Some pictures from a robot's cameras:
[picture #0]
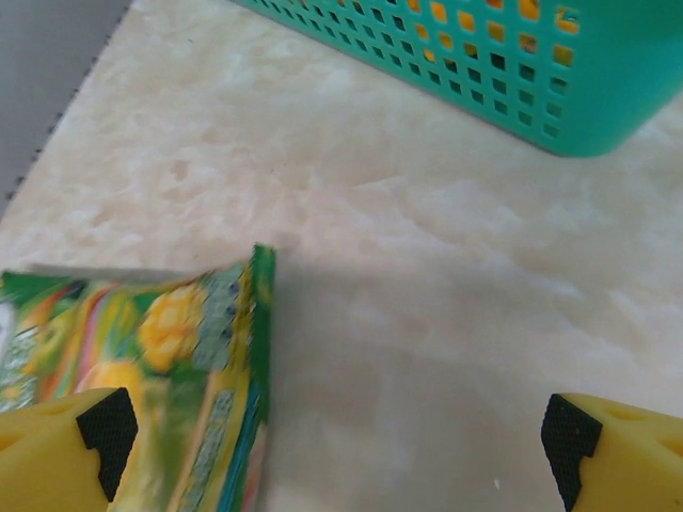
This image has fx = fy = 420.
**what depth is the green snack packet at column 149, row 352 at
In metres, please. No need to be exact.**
Depth: 0.15 m.

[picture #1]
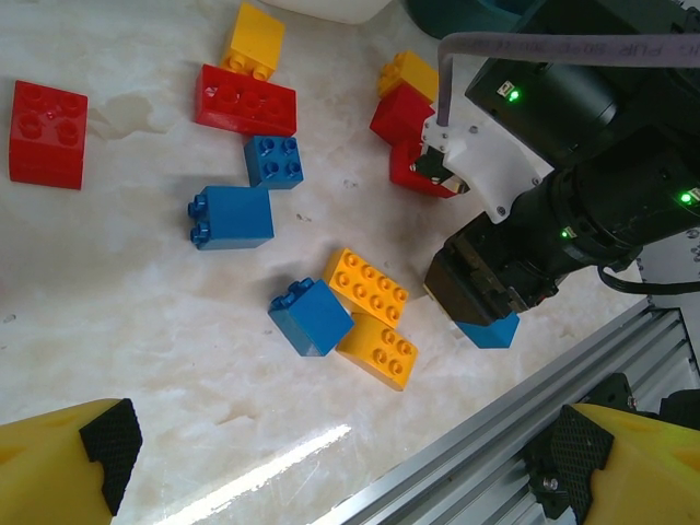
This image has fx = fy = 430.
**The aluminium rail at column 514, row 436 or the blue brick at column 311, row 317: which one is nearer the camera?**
The blue brick.

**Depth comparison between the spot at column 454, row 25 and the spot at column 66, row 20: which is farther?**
The spot at column 454, row 25, by depth.

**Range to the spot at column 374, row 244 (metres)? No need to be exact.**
Close to 0.34 m.

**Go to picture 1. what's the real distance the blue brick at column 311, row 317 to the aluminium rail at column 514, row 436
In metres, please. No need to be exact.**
Just about 0.25 m.

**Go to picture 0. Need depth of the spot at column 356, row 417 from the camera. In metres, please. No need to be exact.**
The depth is 0.15 m.

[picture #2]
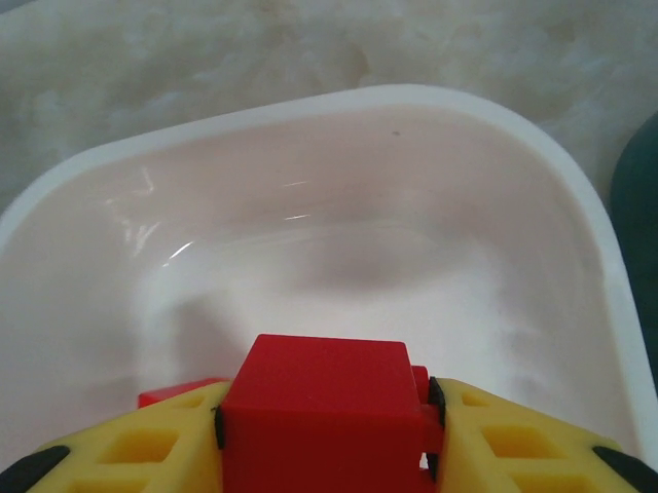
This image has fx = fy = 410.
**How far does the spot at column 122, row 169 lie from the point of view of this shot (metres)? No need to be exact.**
Roughly 0.11 m from the viewpoint.

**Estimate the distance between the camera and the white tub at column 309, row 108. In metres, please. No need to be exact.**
I'd say 0.10 m.

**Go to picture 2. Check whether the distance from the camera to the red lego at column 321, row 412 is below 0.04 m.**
no

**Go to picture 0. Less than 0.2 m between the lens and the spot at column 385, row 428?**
yes

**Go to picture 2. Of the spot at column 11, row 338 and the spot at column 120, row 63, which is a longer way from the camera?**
It would be the spot at column 120, row 63.

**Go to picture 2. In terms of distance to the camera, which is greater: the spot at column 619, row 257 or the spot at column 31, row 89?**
the spot at column 31, row 89

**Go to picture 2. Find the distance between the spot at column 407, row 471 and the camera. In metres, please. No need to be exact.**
Depth: 0.08 m.

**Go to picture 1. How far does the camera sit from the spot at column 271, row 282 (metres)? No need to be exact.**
It's 0.29 m away.

